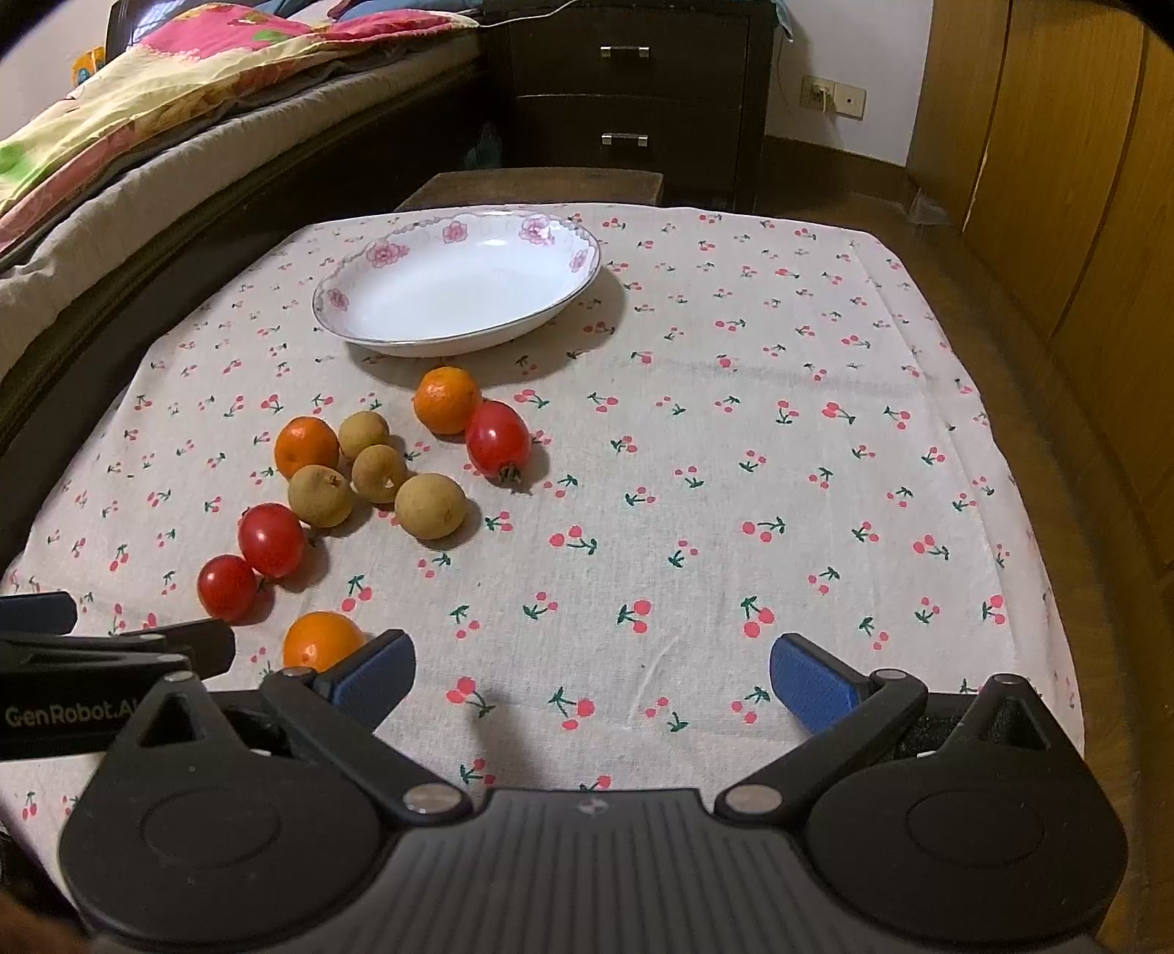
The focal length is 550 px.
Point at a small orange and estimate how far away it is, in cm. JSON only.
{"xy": [446, 398], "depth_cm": 24.6}
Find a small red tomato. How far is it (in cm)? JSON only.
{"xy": [271, 538], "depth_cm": 19.6}
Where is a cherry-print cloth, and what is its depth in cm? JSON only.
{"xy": [764, 445], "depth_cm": 25.3}
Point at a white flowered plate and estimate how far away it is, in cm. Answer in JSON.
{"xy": [462, 282], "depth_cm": 34.6}
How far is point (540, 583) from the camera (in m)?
0.212
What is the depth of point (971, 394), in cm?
27.2
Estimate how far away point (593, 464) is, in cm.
24.8
